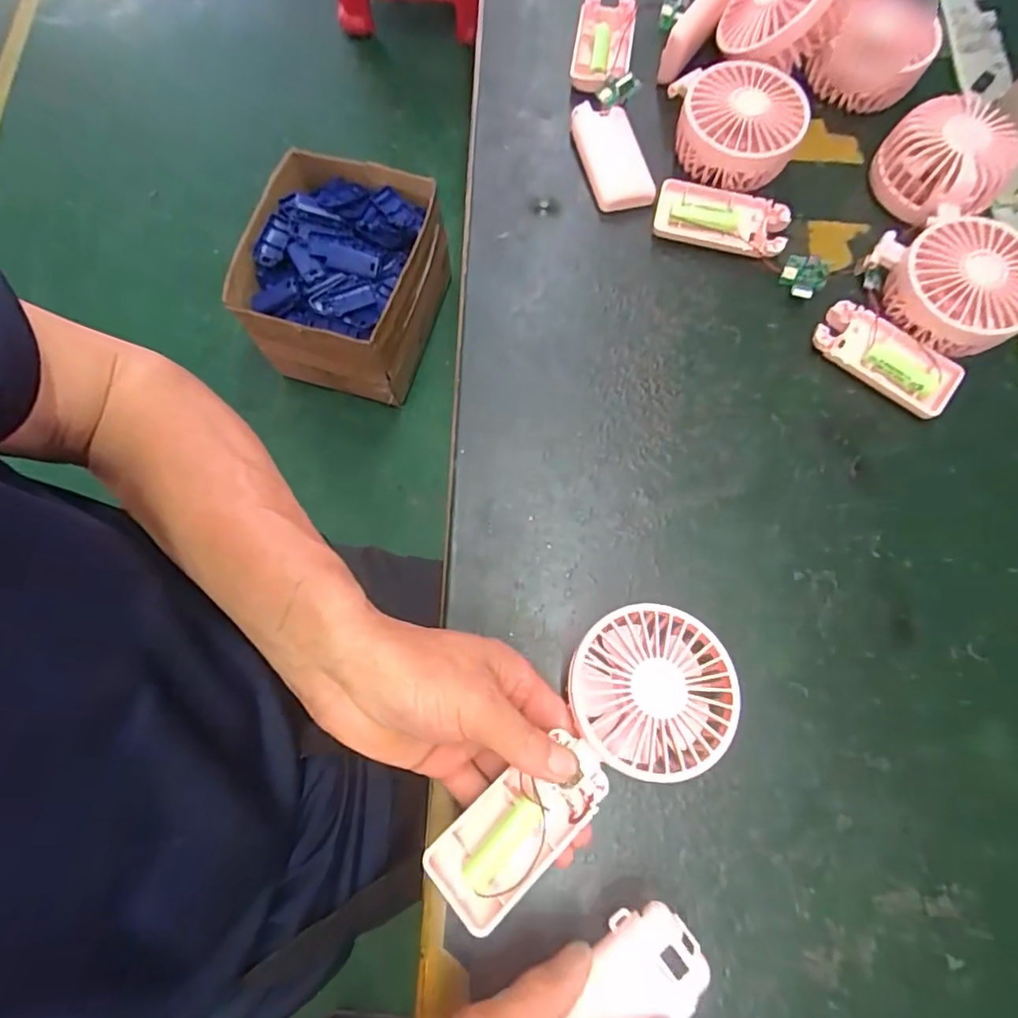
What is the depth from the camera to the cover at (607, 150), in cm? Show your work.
Opposite edges: (586, 100), (626, 210)
Actual size across the line of sight ~ 8.7 cm
Size in the image = sqrt((626 - 586)**2 + (210 - 100)**2) = 117 px
Focal length ~ 560 px
Depth = focal length * actual size / size in the image = 560 * 8.7 / 117 = 41.6 cm
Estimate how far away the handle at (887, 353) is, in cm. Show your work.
Opposite edges: (821, 321), (950, 401)
Actual size across the line of sight ~ 10.4 cm
Size in the image = sqrt((950 - 821)**2 + (401 - 321)**2) = 152 px
Depth = focal length * actual size / size in the image = 560 * 10.4 / 152 = 38.3 cm
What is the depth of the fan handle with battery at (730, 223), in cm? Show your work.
Opposite edges: (654, 211), (787, 240)
Actual size across the line of sight ~ 10.0 cm
Size in the image = sqrt((787 - 654)**2 + (240 - 211)**2) = 136 px
Depth = focal length * actual size / size in the image = 560 * 10.0 / 136 = 41.2 cm
